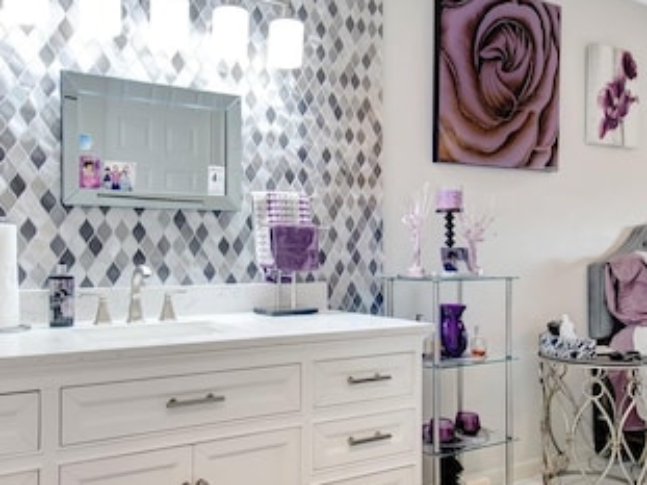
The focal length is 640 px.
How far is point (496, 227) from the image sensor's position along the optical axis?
3.18 m

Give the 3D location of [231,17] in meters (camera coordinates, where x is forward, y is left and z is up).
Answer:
(2.28, 0.33, 0.79)

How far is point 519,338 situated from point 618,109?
4.75ft

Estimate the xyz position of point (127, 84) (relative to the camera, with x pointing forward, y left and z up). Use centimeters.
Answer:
(211, 66, 53)

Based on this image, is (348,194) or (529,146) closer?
(348,194)

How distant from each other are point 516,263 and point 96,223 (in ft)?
6.88

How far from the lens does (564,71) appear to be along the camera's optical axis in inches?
138

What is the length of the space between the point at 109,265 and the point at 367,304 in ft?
3.64

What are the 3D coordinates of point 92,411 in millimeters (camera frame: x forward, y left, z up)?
(1459, 554, -403)

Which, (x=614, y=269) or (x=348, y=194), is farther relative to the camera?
(x=614, y=269)

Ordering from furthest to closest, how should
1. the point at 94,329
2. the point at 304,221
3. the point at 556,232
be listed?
1. the point at 556,232
2. the point at 304,221
3. the point at 94,329

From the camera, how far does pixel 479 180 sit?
312 cm

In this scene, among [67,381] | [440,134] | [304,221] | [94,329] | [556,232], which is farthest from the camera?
[556,232]

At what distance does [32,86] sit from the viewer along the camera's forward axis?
6.41 feet

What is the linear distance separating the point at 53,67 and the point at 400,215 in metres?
1.52

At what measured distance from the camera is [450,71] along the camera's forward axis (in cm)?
297

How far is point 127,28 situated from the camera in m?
2.16

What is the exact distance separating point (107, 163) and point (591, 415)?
285 centimetres

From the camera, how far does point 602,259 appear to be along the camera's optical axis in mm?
3688

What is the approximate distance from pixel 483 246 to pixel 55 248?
1985 millimetres

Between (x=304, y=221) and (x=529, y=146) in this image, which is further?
(x=529, y=146)

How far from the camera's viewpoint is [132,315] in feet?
6.64

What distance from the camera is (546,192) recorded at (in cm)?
340
